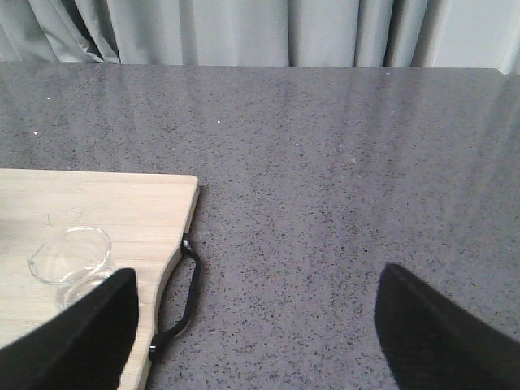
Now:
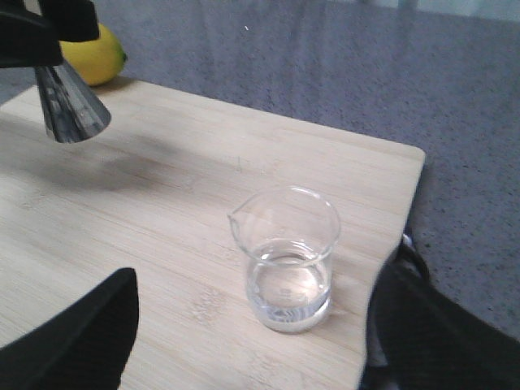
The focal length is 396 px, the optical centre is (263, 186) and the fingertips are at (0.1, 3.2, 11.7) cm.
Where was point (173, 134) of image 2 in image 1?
out of view
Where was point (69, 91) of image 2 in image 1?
out of view
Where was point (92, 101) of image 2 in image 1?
out of view
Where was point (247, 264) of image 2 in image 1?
[57, 293]
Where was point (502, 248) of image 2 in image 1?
[252, 231]
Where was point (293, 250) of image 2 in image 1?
[94, 273]
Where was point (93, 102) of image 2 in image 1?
out of view
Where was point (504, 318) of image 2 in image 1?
[251, 275]
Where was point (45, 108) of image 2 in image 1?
out of view
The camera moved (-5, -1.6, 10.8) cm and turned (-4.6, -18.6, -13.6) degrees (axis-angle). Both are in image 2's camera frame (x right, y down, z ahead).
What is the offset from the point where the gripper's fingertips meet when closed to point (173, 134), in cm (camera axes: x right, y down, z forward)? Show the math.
Same point in image 1: out of view, so can't triangulate
Estimated depth ≈ 33.6 cm
Right of the camera = (x - centre x) * depth / focal length = (173 - 263) * 33.6 / 396 = -7.6 cm
Down from the camera = (y - centre y) * depth / focal length = (134 - 186) * 33.6 / 396 = -4.4 cm
Offset = (right, down, depth) - fingertips = (-7.6, -4.4, 33.6) - (0.1, 3.2, 11.7) = (-7.7, -7.6, 21.9) cm
Between the fingers? no
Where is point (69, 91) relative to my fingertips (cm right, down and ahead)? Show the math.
Same point in image 1: out of view, so can't triangulate
Estimated depth ≈ 23.6 cm
Right of the camera ≈ -11.4 cm
Down from the camera ≈ -5.6 cm
Offset = (right, down, depth) - fingertips = (-11.4, -5.6, 23.6) - (0.1, 3.2, 11.7) = (-11.5, -8.8, 11.9) cm
Between the fingers? no
